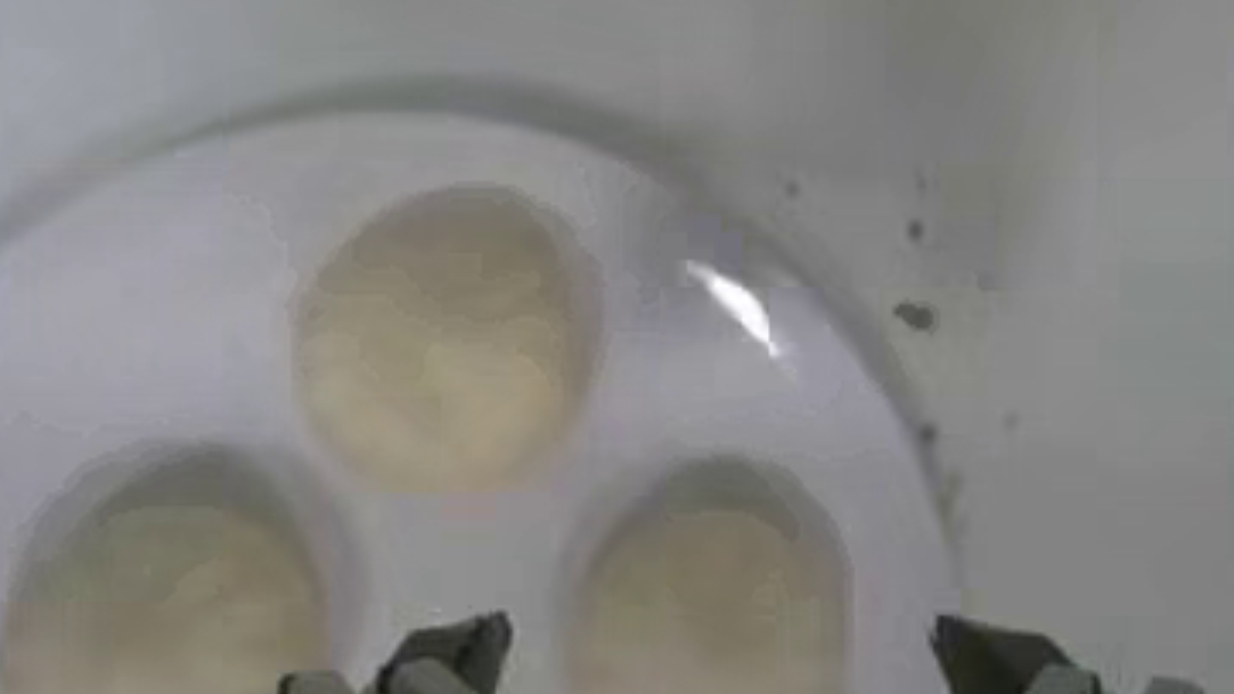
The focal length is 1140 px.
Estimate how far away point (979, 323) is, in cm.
37.2
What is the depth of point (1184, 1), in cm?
40.8
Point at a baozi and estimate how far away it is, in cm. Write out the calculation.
Position in the image: (449, 343)
Edge pixels: (306, 416), (575, 282)
Span in the image = sqrt((575 - 306)^2 + (416 - 282)^2) = 301 px
True span ≈ 8.5 cm
Distance from the camera = focal length * true span / span in the image = 1140 * 8.5 / 301 = 32.2 cm
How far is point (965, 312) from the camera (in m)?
0.371
